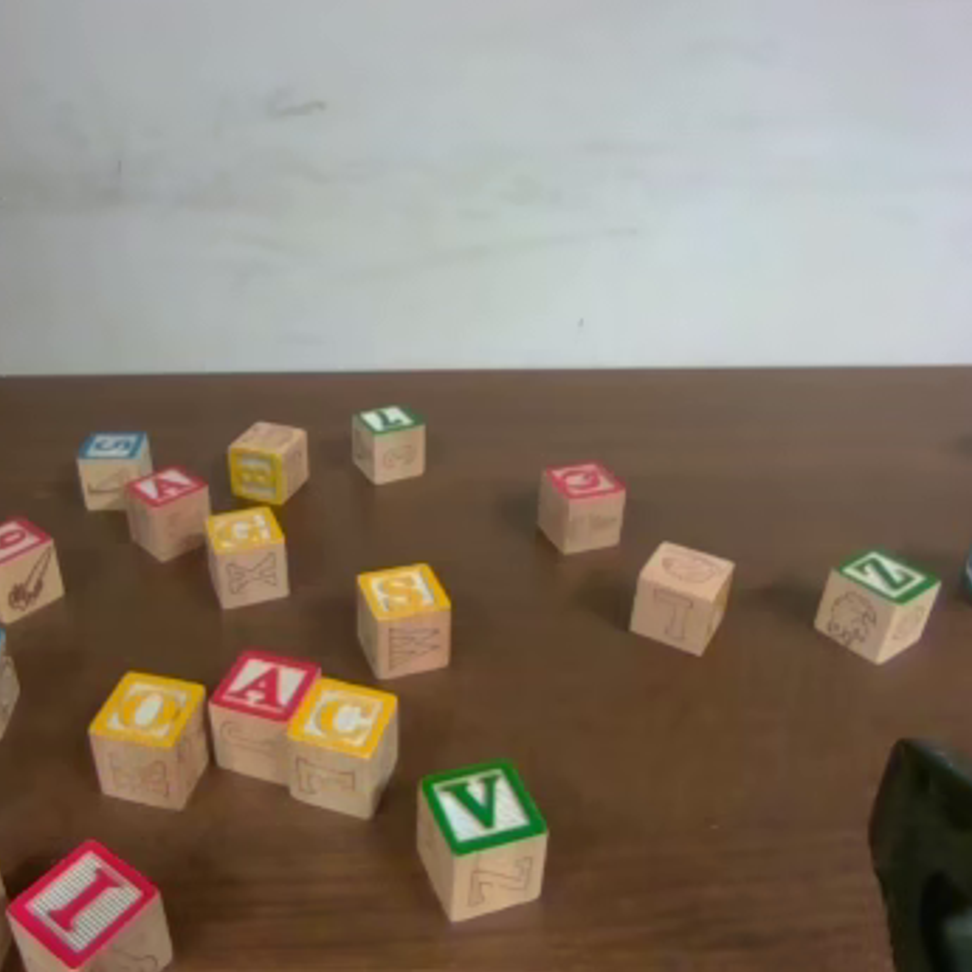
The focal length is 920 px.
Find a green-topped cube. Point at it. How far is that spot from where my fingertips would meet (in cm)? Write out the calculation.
Where the fingertips would meet: at (358, 813), depth ≈ 9.5 cm
Green-topped cube: at (483, 829), depth ≈ 26.2 cm
Ahead = object depth - fingertip depth = 26.2 - 9.5 = 16.7 cm
Right of the fingertips ≈ 3.4 cm
Down from the fingertips ≈ 6.4 cm
Straight-line distance = sqrt(ahead^2 + right^2 + down^2) = sqrt(16.7^2 + 3.4^2 + 6.4^2) = 18.2 cm
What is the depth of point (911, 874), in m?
0.085
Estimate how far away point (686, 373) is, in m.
0.617
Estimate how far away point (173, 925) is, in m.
0.270
